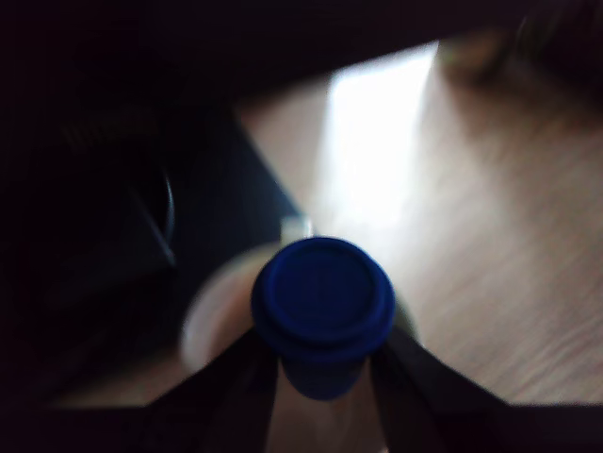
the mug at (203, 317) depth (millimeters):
158
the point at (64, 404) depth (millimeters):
200
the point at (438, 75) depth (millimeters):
387
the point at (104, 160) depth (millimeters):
261
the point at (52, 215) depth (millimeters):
234
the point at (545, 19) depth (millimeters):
372
